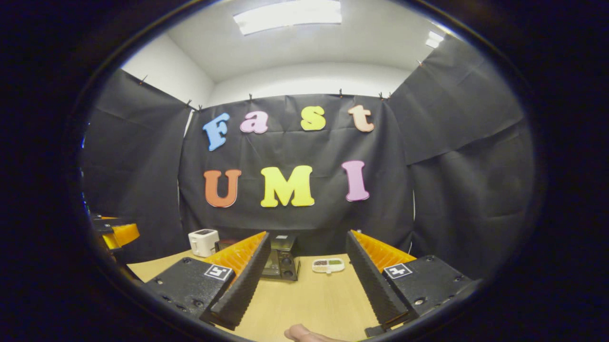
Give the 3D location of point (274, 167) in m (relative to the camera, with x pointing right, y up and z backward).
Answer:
(-0.208, 0.047, -1.014)

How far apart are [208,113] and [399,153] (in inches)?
63.77

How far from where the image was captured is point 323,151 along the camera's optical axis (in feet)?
3.35

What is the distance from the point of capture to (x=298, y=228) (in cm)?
93.1

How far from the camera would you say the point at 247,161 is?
1020 mm

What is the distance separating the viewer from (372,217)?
92.3 centimetres

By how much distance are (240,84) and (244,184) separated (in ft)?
4.99

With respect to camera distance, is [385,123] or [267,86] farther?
[267,86]

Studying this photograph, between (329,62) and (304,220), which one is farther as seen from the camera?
(329,62)

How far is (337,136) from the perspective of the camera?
1023 millimetres

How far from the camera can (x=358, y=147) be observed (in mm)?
1010

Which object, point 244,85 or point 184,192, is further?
point 244,85

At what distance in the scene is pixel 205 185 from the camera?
993 mm

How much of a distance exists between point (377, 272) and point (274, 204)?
0.94 m

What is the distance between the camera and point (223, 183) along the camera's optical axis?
98.6 centimetres

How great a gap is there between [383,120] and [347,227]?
3.093ft

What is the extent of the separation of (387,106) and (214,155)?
150.6 centimetres

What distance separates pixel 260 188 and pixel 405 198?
1.02m

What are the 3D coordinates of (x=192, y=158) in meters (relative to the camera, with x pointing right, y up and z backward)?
(-0.904, 0.143, -0.980)

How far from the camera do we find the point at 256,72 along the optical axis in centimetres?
153.5

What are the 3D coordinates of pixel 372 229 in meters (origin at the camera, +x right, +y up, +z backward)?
(0.449, -0.423, -0.905)
